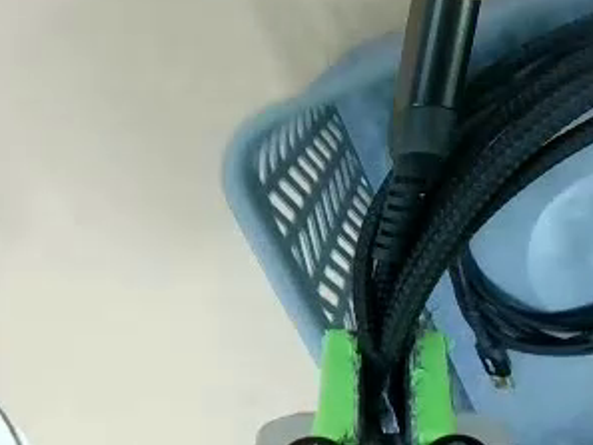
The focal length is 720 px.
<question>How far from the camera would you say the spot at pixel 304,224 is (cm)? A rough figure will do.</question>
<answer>Around 25 cm.</answer>
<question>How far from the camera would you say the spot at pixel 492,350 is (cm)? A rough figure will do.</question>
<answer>Around 36 cm.</answer>
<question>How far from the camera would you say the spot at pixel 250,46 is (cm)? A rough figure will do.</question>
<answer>Around 33 cm.</answer>
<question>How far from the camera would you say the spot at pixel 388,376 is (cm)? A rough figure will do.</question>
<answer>Around 14 cm.</answer>
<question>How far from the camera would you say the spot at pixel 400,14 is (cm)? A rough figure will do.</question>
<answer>Around 31 cm.</answer>
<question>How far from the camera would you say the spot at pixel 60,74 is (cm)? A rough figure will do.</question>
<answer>Around 35 cm.</answer>
